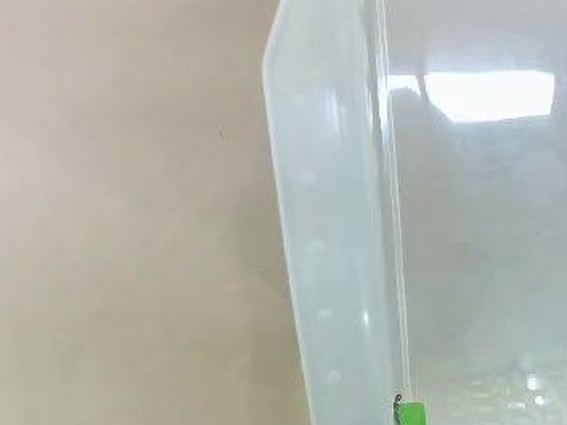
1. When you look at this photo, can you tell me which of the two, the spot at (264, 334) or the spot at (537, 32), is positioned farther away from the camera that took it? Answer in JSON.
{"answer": "spot at (264, 334)"}
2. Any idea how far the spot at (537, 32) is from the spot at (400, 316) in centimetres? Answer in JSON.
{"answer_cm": 10.4}
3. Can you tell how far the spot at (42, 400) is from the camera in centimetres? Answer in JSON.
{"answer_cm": 22.3}
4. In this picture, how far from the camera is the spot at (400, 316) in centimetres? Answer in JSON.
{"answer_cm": 19.1}
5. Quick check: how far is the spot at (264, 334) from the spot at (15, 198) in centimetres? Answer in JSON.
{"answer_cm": 10.4}
